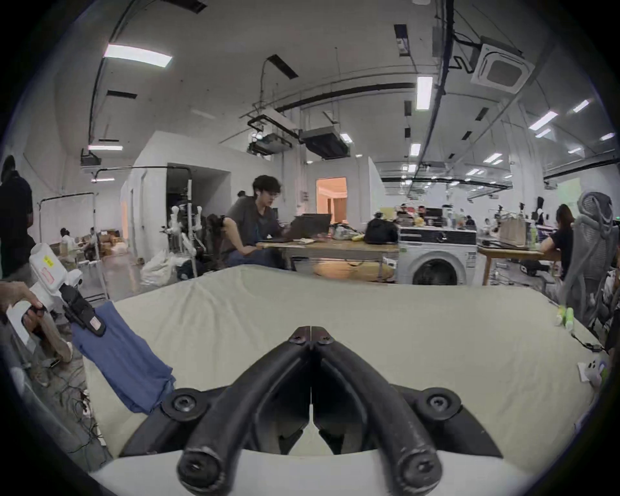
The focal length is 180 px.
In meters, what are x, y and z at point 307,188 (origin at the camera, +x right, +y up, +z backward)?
(-0.072, 2.160, -6.360)

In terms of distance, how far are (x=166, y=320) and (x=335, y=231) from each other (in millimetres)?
1227

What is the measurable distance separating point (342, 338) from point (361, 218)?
5870mm

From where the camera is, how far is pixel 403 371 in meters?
0.307

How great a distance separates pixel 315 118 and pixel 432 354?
735.3cm

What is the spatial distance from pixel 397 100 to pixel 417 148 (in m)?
1.861

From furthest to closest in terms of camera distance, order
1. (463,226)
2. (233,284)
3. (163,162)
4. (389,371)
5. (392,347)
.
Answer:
(163,162) > (463,226) > (233,284) > (392,347) > (389,371)

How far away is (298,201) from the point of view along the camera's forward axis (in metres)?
6.104

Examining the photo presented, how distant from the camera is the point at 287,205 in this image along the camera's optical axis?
6147 millimetres

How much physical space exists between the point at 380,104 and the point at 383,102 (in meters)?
0.129

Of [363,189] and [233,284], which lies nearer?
[233,284]

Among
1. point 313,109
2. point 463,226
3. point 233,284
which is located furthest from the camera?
point 313,109

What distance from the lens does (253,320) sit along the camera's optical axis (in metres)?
0.547

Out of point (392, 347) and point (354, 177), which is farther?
point (354, 177)

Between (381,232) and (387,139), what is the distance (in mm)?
7447

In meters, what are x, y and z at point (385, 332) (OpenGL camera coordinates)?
(0.222, -0.245, -0.472)

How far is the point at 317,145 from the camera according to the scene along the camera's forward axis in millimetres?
4966

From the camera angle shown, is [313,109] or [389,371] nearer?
[389,371]

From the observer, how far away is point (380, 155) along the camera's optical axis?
667.9 centimetres

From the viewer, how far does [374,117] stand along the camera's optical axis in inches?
219.02

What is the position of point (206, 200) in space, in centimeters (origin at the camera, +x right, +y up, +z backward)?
(-317.9, 147.9, -497.4)

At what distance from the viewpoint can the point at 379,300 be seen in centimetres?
69.3

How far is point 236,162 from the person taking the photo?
4.679 meters
